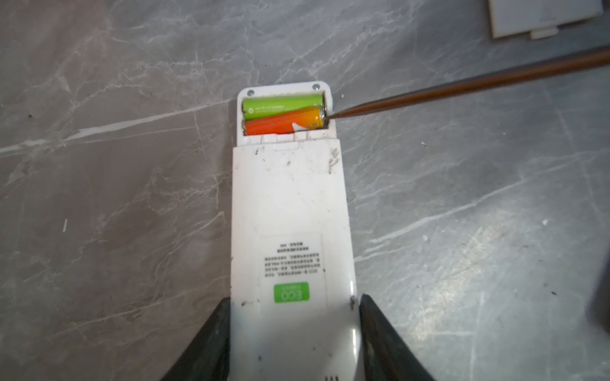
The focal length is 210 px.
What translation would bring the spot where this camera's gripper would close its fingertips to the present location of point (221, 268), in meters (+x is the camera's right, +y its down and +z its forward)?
(-0.046, -0.004, 0.038)

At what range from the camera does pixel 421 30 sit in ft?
0.405

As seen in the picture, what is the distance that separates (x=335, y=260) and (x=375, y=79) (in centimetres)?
9.9

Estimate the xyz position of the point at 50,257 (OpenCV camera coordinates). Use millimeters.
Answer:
(-174, 47, 150)

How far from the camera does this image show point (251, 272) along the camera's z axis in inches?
3.62

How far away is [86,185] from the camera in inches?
5.88

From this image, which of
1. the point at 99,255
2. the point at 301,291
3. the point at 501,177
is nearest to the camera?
the point at 301,291

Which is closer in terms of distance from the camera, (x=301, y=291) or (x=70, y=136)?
(x=301, y=291)

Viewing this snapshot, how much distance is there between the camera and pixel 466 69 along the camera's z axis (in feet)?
0.389

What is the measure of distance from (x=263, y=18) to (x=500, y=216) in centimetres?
17.5

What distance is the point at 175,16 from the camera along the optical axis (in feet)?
0.483

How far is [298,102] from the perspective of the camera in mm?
114

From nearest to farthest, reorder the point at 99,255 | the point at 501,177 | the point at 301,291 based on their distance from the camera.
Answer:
1. the point at 301,291
2. the point at 501,177
3. the point at 99,255

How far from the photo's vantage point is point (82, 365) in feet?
0.465

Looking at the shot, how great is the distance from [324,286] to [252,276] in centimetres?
3.1

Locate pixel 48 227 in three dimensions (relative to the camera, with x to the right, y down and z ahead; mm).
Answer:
(-178, 27, 152)

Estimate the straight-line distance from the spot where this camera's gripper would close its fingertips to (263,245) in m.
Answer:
0.030

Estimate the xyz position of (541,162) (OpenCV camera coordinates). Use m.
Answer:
(0.127, -0.012, 0.111)

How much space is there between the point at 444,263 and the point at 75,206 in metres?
0.239

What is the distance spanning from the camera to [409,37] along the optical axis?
0.124m

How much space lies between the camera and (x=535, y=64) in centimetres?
11.4

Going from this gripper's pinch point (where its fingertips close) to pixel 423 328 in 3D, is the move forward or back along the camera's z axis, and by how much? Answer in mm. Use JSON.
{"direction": "forward", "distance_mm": 20}

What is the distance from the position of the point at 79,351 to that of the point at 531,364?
26.6cm

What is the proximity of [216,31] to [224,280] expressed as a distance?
0.494 feet

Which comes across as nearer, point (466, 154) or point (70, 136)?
point (466, 154)

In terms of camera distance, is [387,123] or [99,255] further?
[99,255]

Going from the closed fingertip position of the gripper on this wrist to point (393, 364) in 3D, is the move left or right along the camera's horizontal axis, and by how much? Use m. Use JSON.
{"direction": "right", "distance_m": 0.029}
